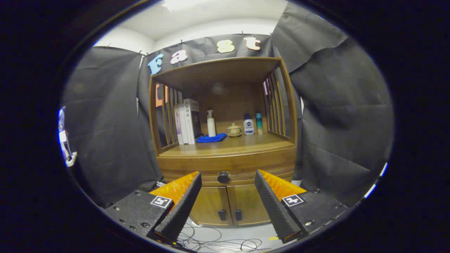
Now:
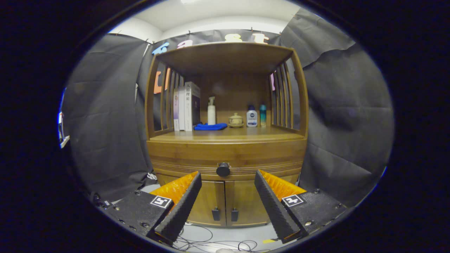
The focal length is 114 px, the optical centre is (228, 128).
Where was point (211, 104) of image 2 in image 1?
[209, 116]
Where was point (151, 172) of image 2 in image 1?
[160, 180]
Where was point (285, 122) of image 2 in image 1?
[279, 129]
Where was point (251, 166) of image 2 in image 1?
[247, 172]
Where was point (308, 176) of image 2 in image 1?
[309, 175]
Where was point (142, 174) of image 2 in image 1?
[151, 183]
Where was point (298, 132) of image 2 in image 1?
[289, 140]
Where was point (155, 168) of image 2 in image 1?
[165, 178]
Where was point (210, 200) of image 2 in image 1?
[216, 203]
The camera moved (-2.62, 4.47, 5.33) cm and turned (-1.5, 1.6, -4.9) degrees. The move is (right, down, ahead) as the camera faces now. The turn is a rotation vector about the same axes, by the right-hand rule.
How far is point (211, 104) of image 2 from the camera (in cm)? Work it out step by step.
Match in image 1: (209, 116)
Lens distortion: small
Corrected for the turn = (209, 116) rotated by (1.5, -1.6, 4.9) degrees = (207, 111)
Shift in y = 111 - 104 = 7 px, too small to triangulate
Depth by eye ≈ 61.8 cm
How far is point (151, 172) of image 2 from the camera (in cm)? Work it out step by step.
Match in image 1: (160, 180)
Lens distortion: too large to triangulate
Depth by eye ≈ 96.2 cm
